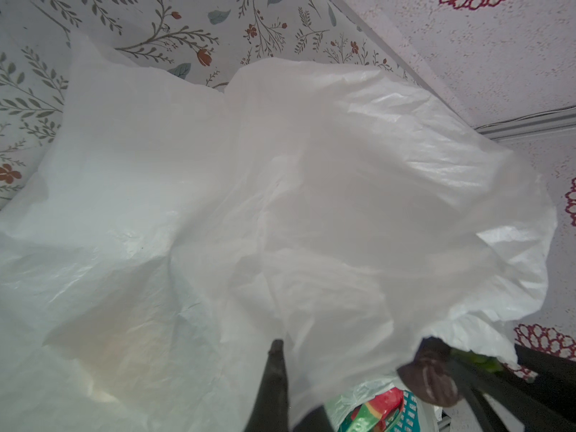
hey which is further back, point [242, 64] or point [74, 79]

Point [242, 64]

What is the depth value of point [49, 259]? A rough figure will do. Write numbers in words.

Fifteen centimetres

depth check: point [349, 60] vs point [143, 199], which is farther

Point [349, 60]

